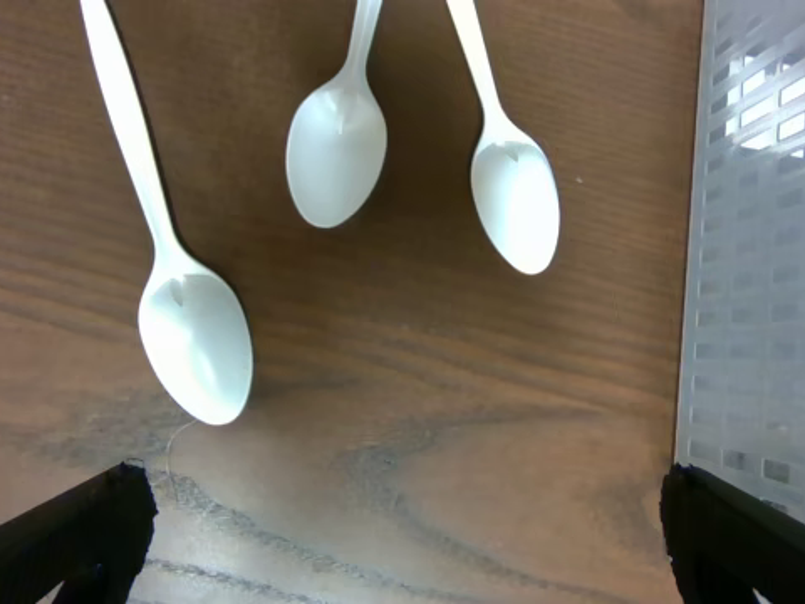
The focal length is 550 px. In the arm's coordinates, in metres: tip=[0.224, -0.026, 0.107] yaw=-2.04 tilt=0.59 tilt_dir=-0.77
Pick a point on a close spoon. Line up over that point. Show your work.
Close spoon: pixel (190, 317)
Going straight down, the gripper lands at: (338, 419)
Error right in the picture ≈ -0.055 m
Error up in the picture ≈ 0.038 m
Picture right, in the arm's axes = (cos(yaw), sin(yaw)) = (cos(-2.04), sin(-2.04)) = (-0.452, -0.892)
Picture up, in the arm's axes = (-sin(yaw), cos(yaw)) = (0.892, -0.452)
Move = error right × picture right + error up × picture up = -0.055 × (-0.452, -0.892) + 0.038 × (0.892, -0.452) = (0.059, 0.032) m
New position = tip + move = (0.224, -0.026) + (0.059, 0.032) = (0.283, 0.006) m
Length of the move = √(0.059² + 0.032²) = 0.067 m
Lined up to begin with (within 0.02 m)? 0.067 ≥ 0.02, so no
